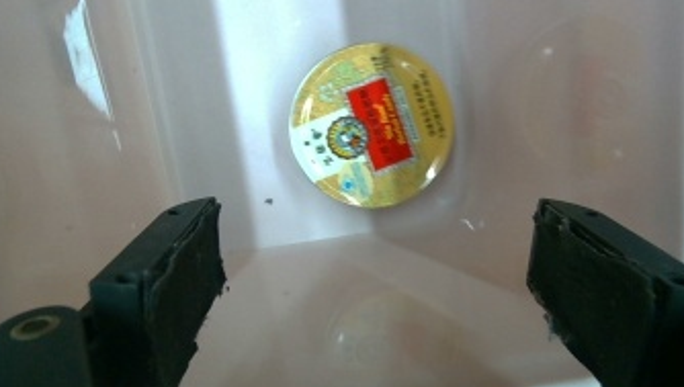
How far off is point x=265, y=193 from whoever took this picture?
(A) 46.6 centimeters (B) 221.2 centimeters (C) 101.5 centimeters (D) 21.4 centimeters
D
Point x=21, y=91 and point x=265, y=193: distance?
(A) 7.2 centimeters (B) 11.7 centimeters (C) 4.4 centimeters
B
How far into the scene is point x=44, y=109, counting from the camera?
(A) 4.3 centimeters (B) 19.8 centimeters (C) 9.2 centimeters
B
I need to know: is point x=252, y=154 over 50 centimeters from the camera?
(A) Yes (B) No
B
